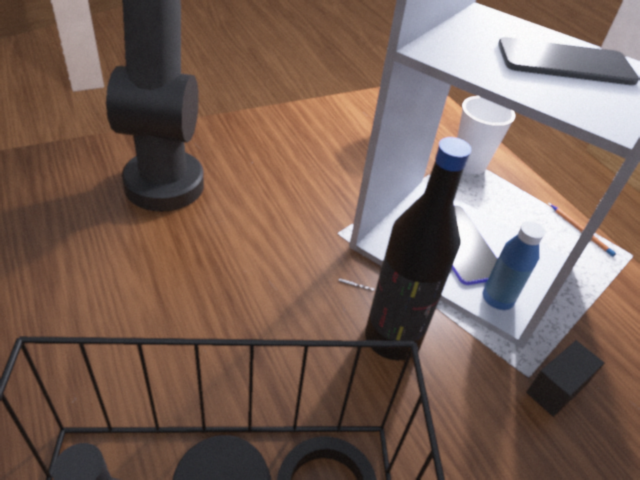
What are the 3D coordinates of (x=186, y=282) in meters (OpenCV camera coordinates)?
(-0.182, 0.058, 0.761)

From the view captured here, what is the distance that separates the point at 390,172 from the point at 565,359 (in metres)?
0.33

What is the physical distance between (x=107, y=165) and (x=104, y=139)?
0.07 m

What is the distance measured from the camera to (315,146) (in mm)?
1017

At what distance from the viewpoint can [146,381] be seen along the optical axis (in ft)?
1.75

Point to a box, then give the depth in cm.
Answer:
(564, 377), 65.1 cm

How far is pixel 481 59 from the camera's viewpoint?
621 mm

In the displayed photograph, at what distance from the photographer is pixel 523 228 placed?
68.9cm

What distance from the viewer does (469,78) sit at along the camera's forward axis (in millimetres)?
587

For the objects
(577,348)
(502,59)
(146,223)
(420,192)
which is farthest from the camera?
(420,192)

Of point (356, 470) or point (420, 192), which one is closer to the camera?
point (356, 470)

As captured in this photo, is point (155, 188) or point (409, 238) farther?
point (155, 188)

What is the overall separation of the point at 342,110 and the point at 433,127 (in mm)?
302

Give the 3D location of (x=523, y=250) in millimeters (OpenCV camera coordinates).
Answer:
(254, 13, 695)

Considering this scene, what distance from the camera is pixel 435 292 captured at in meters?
0.62

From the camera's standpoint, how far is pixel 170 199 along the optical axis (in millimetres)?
837

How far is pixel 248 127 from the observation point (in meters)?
1.04

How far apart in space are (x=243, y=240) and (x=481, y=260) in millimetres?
352
